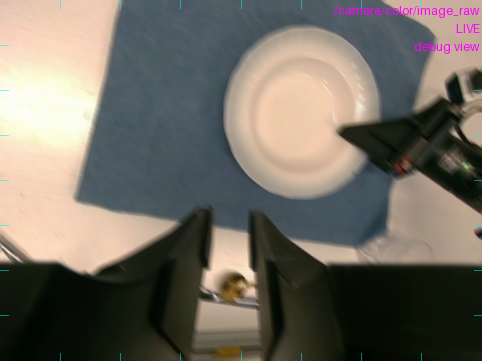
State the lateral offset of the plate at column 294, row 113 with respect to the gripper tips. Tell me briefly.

3.0 inches right, more or less.

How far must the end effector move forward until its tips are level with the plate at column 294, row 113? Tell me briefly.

9.7 inches.

